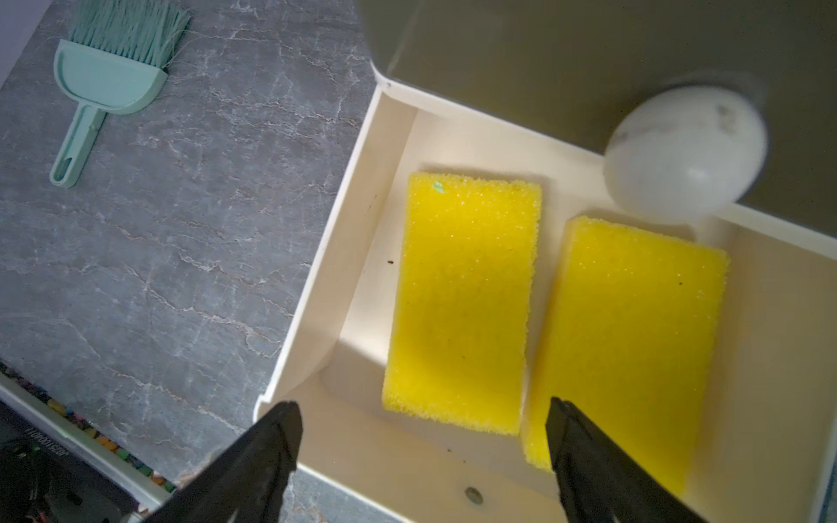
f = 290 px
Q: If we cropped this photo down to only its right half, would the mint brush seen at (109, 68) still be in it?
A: No.
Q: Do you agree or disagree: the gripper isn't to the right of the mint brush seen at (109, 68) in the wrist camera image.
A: Disagree.
